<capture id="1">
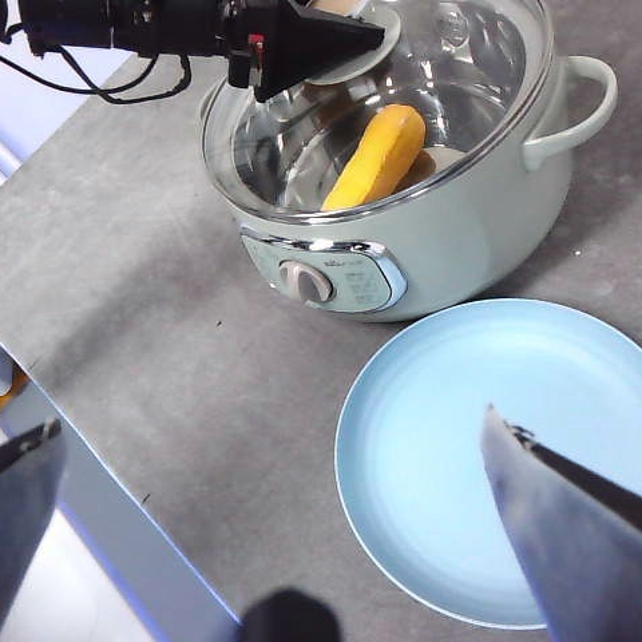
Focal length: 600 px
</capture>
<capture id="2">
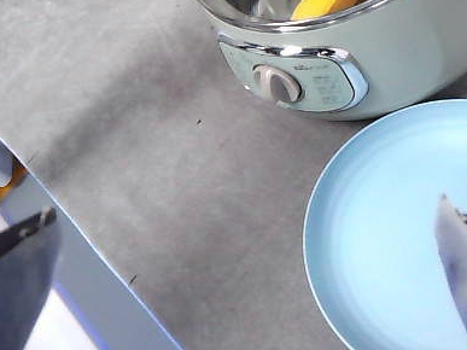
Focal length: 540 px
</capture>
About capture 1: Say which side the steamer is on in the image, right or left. right
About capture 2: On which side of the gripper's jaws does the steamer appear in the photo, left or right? right
